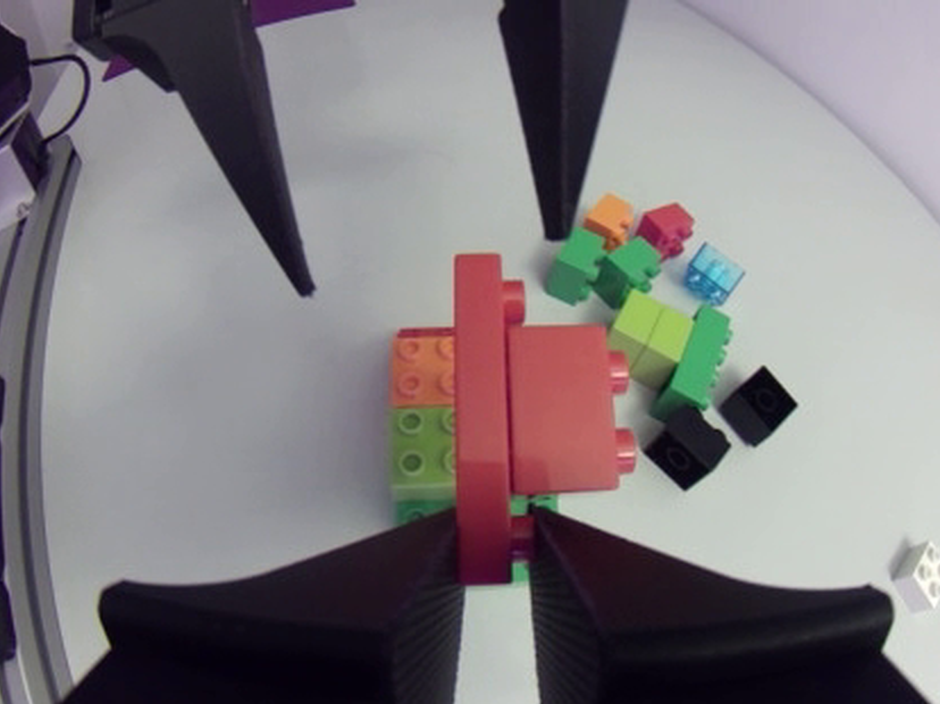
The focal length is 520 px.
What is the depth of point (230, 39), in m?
0.076
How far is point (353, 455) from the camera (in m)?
0.236
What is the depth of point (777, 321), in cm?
31.1
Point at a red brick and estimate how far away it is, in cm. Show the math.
Pixel: (564, 409)
Edges: (566, 326), (571, 492)
Span in pixels = √((571 - 566)² + (492 - 326)²) = 166 px
True span ≈ 3.8 cm
Depth = focal length · true span / span in pixels = 520 · 3.8 / 166 = 11.9 cm
